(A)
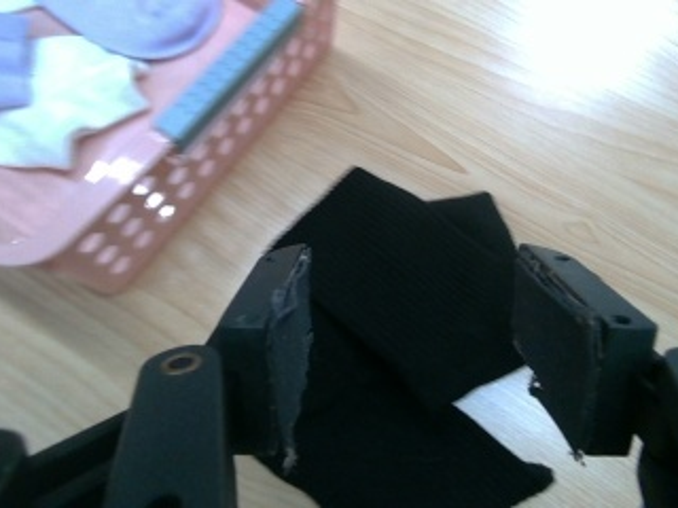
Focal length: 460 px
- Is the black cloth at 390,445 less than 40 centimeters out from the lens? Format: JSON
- {"result": true}
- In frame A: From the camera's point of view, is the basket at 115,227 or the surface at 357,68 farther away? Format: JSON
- {"result": "surface at 357,68"}
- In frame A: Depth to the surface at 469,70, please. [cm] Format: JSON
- {"result_cm": 28.3}
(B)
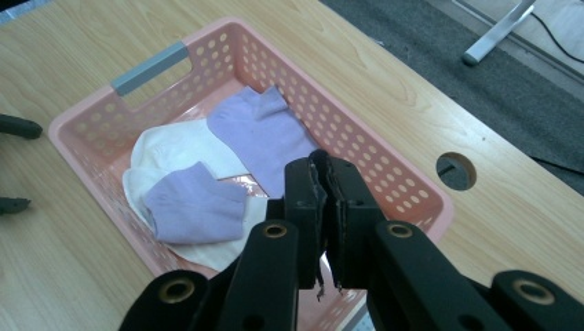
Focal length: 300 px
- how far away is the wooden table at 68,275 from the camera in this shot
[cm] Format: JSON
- {"result_cm": 28.5}
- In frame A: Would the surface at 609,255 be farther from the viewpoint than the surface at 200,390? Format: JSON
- {"result": true}
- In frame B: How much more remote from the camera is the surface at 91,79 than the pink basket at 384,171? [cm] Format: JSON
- {"result_cm": 8.0}
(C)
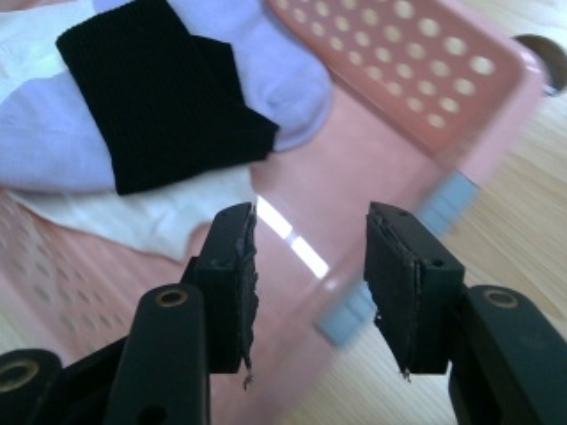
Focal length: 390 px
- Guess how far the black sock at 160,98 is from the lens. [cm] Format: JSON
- {"result_cm": 21.1}
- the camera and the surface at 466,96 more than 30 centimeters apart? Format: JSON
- {"result": false}
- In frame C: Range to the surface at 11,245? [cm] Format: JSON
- {"result_cm": 15.4}
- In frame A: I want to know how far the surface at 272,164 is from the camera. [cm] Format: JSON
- {"result_cm": 25.7}
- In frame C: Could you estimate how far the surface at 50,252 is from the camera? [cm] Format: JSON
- {"result_cm": 18.6}
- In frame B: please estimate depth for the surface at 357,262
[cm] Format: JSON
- {"result_cm": 8.0}
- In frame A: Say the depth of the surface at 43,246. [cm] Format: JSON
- {"result_cm": 15.1}
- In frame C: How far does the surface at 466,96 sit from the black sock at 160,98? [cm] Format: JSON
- {"result_cm": 16.0}
